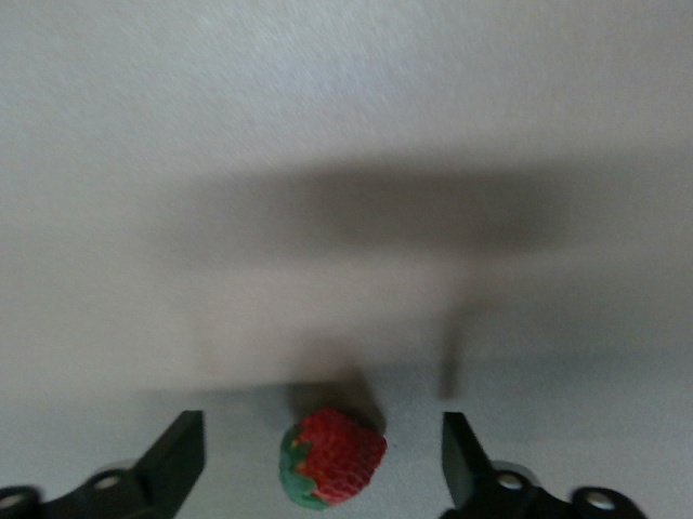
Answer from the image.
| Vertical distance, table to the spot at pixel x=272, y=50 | 0 mm |
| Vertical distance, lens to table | 126 mm |
